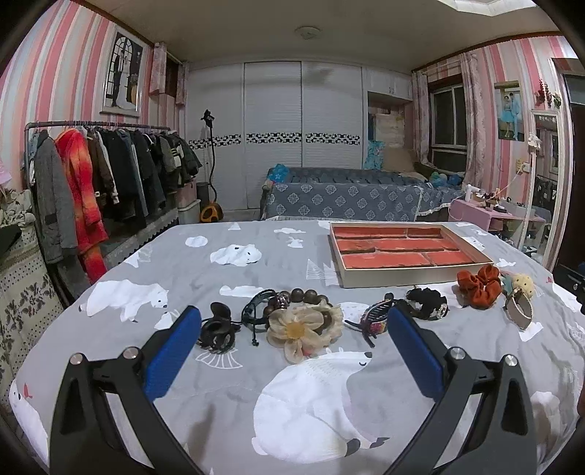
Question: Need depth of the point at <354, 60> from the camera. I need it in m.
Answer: The z-distance from the camera to the point at <354, 60> is 2.75 meters.

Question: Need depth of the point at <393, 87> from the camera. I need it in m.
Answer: The z-distance from the camera to the point at <393, 87> is 2.94 meters.

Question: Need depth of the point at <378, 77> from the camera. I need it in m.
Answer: The z-distance from the camera to the point at <378, 77> is 2.88 meters.

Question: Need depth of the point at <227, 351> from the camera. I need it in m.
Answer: The z-distance from the camera to the point at <227, 351> is 0.23 meters.

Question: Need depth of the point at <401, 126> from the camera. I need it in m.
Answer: The z-distance from the camera to the point at <401, 126> is 3.32 meters.

